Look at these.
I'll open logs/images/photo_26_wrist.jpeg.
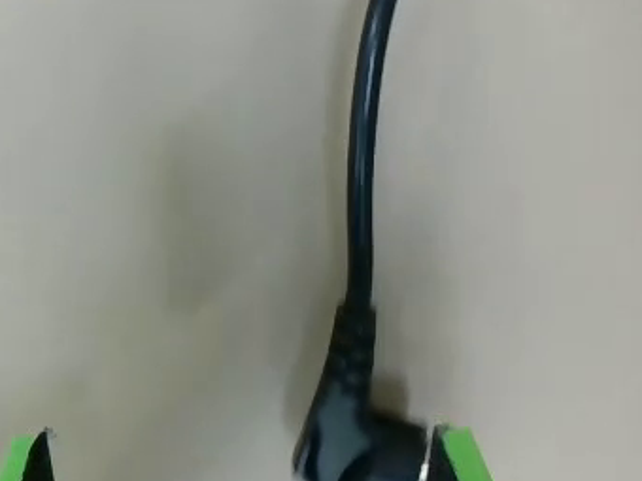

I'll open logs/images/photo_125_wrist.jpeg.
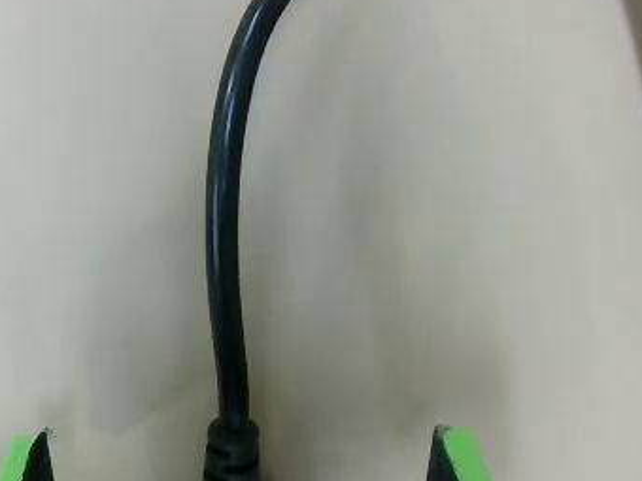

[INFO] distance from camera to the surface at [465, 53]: 17 centimeters
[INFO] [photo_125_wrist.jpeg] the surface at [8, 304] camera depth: 15 centimeters
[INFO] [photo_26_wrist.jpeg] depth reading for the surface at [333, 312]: 20 centimeters
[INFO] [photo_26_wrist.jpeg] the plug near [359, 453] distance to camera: 18 centimeters
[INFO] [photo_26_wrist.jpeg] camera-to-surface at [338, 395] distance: 18 centimeters
